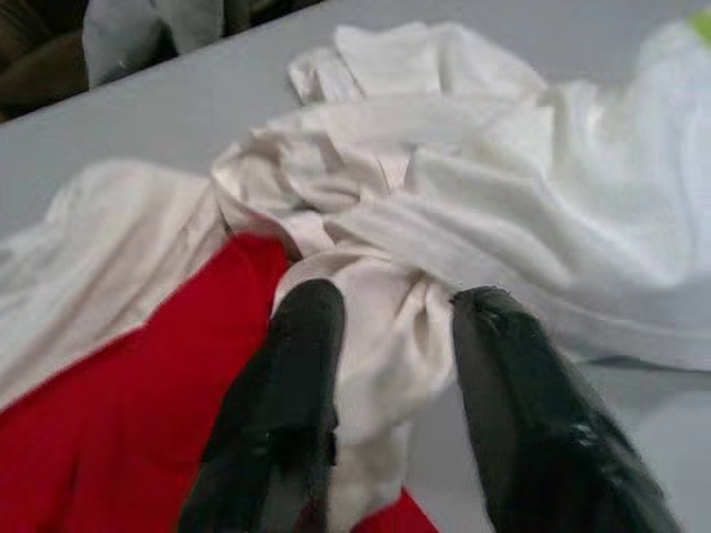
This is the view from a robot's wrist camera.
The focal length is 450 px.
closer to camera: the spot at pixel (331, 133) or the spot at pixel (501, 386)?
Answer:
spot at pixel (501, 386)
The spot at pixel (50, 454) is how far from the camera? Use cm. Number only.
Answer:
18.9
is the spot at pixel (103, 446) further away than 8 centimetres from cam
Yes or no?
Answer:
Yes
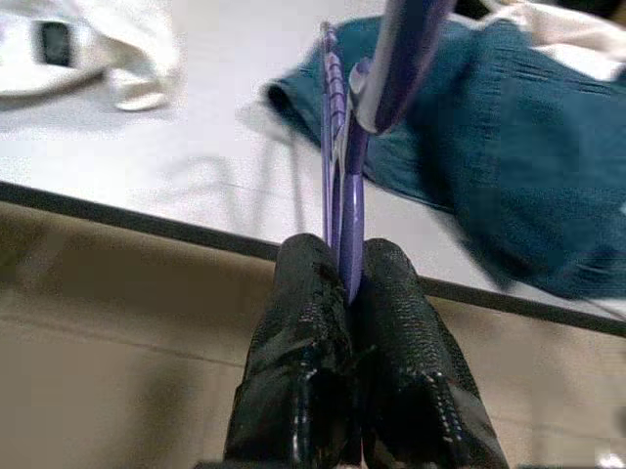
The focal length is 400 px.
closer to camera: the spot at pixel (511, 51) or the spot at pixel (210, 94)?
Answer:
spot at pixel (511, 51)
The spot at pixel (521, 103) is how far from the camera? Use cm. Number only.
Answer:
23.5
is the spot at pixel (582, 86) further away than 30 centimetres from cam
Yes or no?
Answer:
No
